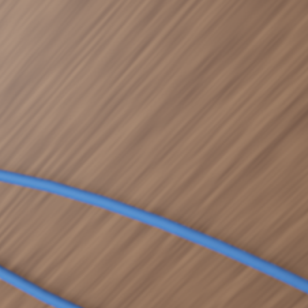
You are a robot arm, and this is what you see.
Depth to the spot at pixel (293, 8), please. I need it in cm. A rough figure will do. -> 22
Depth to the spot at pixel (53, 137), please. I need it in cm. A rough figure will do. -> 24
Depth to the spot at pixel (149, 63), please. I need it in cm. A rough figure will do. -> 23
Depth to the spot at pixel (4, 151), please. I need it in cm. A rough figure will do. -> 24
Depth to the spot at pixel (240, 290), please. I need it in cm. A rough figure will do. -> 24
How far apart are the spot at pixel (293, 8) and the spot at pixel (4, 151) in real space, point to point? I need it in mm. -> 121
